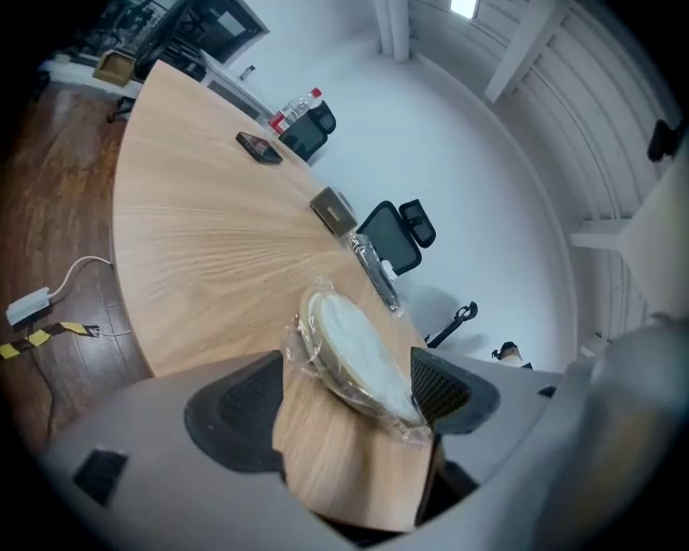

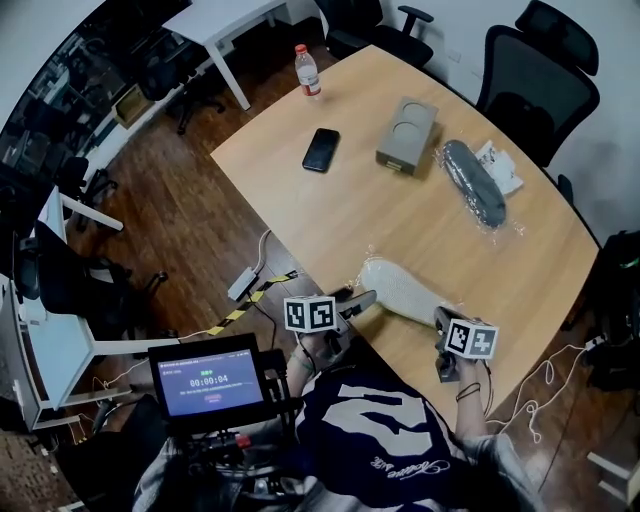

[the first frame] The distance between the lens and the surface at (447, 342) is 158 centimeters.
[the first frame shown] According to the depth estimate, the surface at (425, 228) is 107 centimeters from the camera.
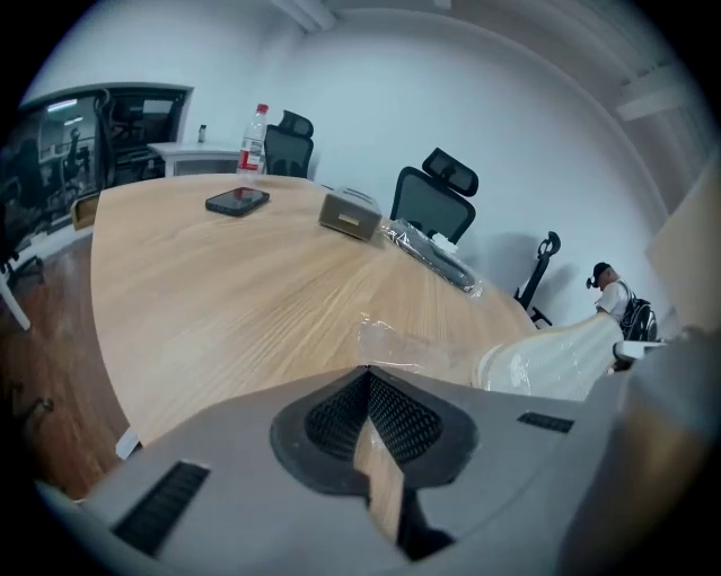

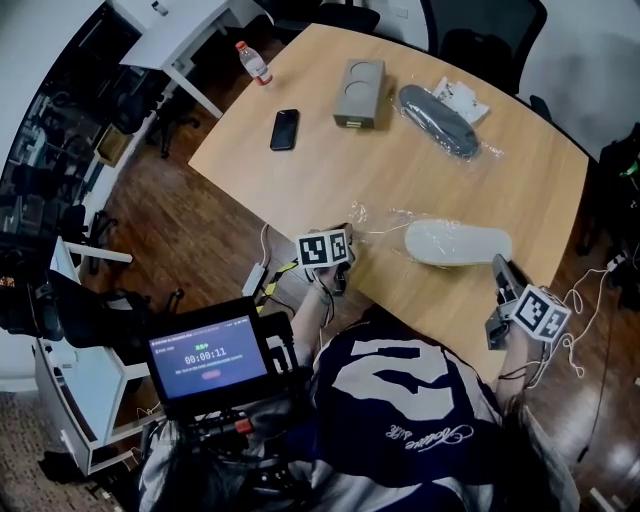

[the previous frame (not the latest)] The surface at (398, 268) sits 33 centimeters from the camera.
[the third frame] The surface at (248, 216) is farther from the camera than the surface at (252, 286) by 10 centimeters.
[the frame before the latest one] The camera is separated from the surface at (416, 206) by 88 centimeters.
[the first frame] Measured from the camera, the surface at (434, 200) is 137 centimeters away.
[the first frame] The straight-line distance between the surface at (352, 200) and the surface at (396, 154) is 65 centimeters.
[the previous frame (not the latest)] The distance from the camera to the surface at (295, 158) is 118 centimeters.
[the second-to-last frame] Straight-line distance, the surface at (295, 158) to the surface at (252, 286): 155 centimeters.
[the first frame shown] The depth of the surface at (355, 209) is 155 centimeters.
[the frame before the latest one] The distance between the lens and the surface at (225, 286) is 14 centimeters.
